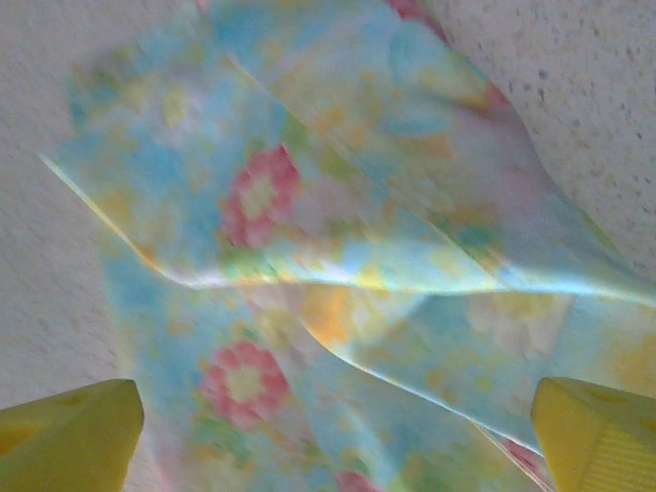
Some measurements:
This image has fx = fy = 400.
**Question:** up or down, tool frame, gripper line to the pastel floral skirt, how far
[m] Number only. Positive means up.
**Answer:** 0.003

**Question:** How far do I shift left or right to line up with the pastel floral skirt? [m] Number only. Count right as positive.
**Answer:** 0.006

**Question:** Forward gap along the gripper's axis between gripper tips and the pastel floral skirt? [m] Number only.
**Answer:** 0.059

